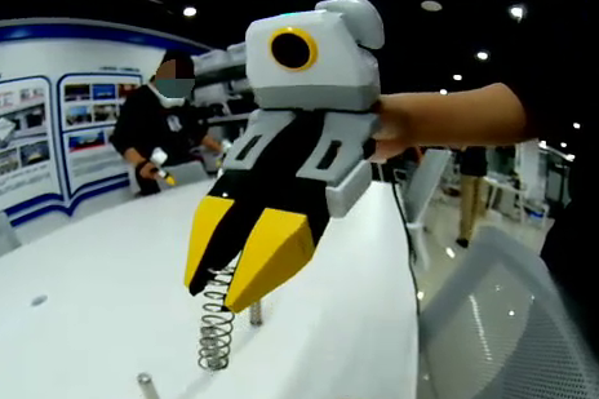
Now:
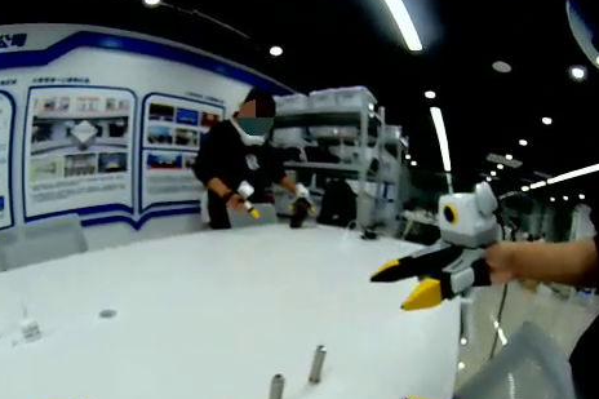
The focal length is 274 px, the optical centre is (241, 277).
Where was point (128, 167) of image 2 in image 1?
[51, 154]
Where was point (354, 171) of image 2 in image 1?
hidden
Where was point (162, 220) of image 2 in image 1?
[93, 200]
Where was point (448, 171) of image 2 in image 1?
hidden
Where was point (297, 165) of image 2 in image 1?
[221, 120]
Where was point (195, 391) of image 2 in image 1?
[129, 359]
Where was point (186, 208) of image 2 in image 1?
[115, 183]
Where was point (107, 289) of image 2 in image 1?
[38, 277]
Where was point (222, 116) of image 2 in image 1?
[139, 84]
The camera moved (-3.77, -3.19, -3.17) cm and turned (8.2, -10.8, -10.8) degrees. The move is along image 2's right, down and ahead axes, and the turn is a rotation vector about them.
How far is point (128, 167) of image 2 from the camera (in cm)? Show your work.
Match in image 1: (51, 154)
Lens distortion: too large to triangulate
Estimated depth ≈ 203.4 cm
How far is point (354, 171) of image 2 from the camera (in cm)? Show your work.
Match in image 1: hidden, so can't triangulate
Estimated depth ≈ 211.9 cm
